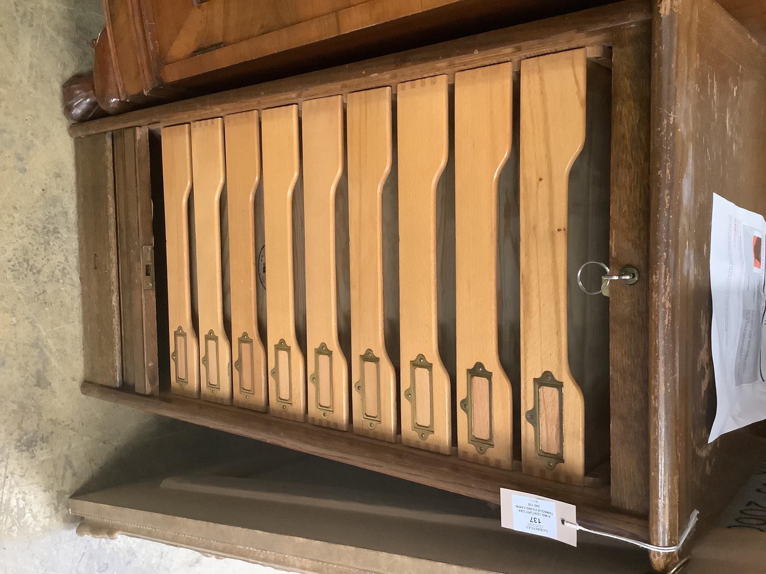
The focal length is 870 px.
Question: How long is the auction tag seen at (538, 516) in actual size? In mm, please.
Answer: 67 mm.

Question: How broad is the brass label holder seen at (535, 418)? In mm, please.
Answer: 31 mm.

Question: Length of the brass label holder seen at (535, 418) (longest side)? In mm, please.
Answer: 83 mm.

